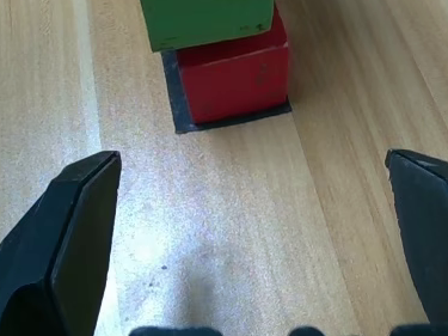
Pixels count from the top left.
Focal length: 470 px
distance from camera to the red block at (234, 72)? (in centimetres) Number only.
17.1
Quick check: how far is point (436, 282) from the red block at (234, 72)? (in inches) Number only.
4.0
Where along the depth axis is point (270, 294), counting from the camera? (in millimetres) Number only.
165
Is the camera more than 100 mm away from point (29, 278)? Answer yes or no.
No
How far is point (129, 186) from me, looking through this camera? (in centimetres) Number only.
18.6
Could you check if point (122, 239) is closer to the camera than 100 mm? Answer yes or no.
No
